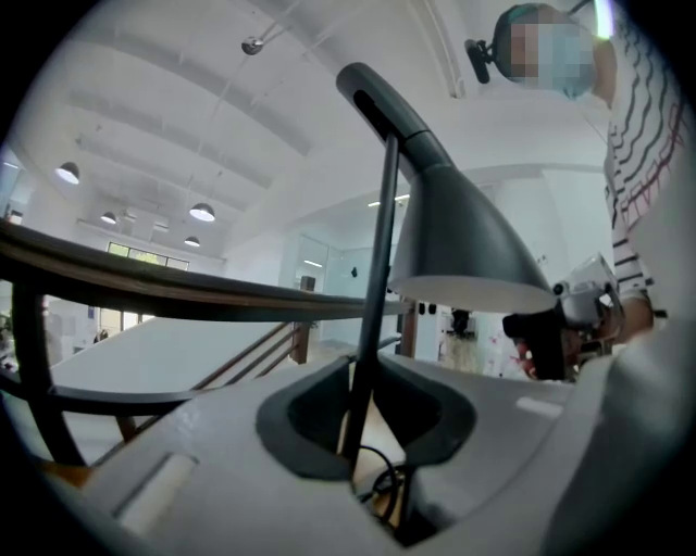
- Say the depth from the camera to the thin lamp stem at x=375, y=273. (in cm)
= 10.6
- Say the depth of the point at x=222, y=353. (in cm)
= 130.3
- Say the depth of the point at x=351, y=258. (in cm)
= 428.7
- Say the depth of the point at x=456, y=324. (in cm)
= 504.6
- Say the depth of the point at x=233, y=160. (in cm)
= 271.5
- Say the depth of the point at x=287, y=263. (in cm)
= 312.9
